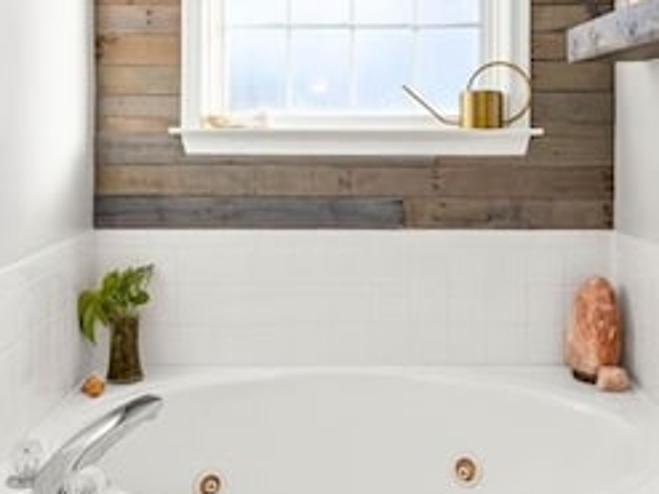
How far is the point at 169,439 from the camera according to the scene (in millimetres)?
2266

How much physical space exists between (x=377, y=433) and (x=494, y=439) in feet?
0.97

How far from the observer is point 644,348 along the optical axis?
227cm

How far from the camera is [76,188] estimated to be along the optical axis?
2.30m

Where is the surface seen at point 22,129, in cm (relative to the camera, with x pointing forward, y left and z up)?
(189, 65, 25)

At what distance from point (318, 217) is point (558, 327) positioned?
721mm

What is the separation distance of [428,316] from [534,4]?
0.91 metres

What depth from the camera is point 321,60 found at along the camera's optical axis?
2.53 meters

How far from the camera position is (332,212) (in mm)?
2491

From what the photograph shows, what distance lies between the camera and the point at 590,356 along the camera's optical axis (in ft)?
7.70

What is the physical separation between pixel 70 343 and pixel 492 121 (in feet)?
4.00

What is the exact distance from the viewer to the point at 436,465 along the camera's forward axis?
2351 mm

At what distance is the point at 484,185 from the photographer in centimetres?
248

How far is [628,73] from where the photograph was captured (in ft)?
7.52

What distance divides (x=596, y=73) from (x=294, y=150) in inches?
33.6

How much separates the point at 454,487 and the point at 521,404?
26 centimetres

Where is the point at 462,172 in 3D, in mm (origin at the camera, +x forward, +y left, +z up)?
(2474, -369, 211)

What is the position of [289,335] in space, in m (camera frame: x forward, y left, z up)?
(2.51, 0.11, -0.23)
